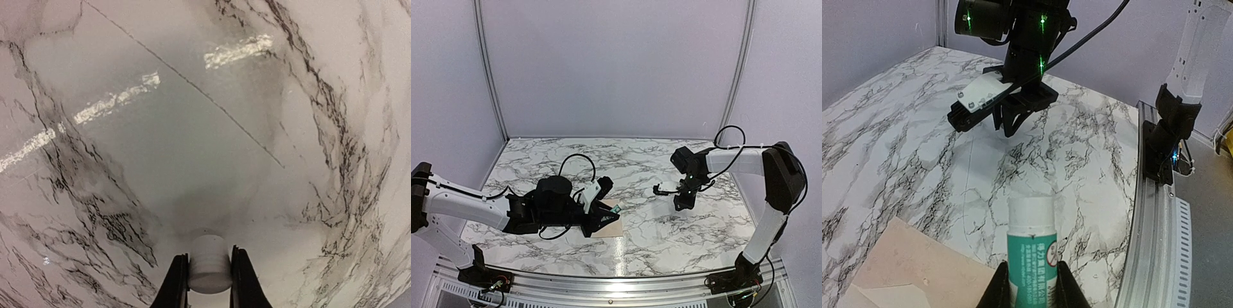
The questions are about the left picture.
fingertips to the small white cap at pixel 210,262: 13 millimeters
